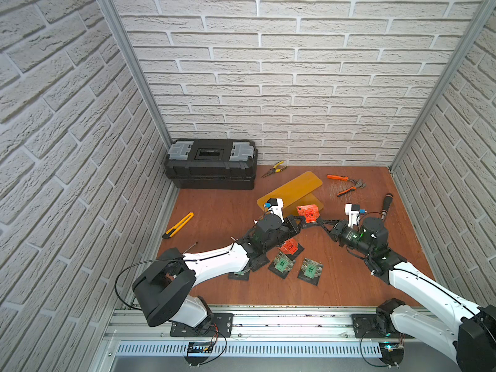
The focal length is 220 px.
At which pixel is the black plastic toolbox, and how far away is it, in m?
(231, 164), 1.003 m
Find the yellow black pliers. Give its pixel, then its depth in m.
(269, 172), 1.198 m
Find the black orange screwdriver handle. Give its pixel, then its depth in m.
(388, 198), 1.081 m
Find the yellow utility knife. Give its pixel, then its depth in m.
(178, 224), 0.986 m
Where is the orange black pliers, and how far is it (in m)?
(359, 184), 1.145 m
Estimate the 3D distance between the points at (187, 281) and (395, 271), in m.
0.497
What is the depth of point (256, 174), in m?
1.193
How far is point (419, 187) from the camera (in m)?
1.055
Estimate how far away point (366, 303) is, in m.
0.806
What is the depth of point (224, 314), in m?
0.774
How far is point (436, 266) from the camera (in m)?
0.944
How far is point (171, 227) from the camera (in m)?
0.979
